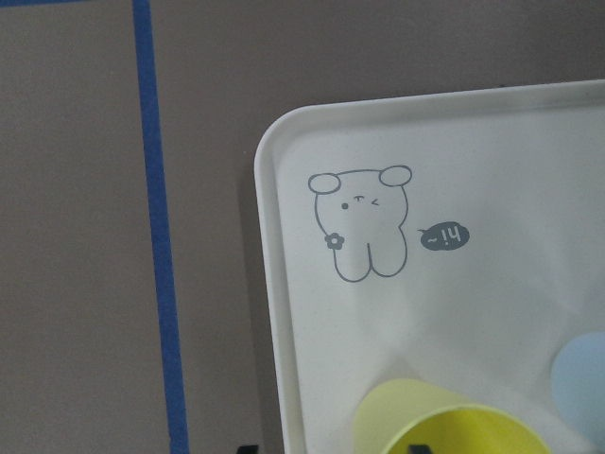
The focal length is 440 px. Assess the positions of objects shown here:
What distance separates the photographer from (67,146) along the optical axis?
24.5 centimetres

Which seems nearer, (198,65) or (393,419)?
(393,419)

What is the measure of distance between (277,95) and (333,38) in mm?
48

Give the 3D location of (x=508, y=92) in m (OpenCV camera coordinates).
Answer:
(0.119, -0.080, 0.256)

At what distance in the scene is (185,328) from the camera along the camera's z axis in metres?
0.240

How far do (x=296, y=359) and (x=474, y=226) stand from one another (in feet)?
0.414

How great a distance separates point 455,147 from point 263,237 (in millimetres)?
124

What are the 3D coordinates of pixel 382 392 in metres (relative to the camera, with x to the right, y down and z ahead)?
(0.041, 0.085, 0.228)

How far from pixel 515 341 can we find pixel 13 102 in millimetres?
313

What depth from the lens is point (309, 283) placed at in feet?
0.801

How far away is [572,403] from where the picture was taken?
0.246 metres

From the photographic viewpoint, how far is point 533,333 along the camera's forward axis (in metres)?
0.250

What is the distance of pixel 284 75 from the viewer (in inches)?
10.10

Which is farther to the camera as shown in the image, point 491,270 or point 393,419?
point 491,270

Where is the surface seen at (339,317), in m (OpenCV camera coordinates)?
(0.020, 0.049, 0.244)

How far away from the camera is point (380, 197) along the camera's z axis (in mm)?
252

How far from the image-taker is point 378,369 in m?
0.242

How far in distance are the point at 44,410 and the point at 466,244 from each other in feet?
0.811

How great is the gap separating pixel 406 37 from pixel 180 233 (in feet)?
0.579

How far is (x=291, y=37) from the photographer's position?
0.850ft
